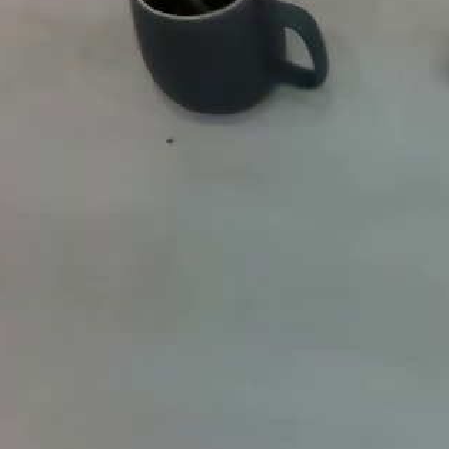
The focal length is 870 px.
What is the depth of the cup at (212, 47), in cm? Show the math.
Real size ~ 11.2 cm
Opposite edges: (139, 47), (326, 47)
Size in pixels = 326 - 139 = 187 px
Depth = focal length * real size / size in pixels = 870 * 11.2 / 187 = 52.1 cm
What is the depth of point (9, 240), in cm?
53.7
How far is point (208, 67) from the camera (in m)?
0.519
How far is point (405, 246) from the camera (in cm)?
52.7
